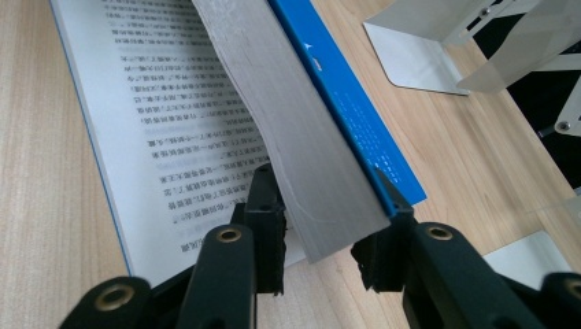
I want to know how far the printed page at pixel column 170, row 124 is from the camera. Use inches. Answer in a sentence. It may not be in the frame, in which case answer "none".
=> The distance between the camera and the printed page at pixel column 170, row 124 comes out to 6.7 in.
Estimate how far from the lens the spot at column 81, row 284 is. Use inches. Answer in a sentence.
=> Relative to the camera, the spot at column 81, row 284 sits at a depth of 4.7 in.
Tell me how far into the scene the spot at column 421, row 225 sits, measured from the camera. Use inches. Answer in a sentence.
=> In camera coordinates, the spot at column 421, row 225 has a depth of 2.9 in.
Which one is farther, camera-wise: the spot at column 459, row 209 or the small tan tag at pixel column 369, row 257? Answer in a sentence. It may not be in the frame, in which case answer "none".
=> none
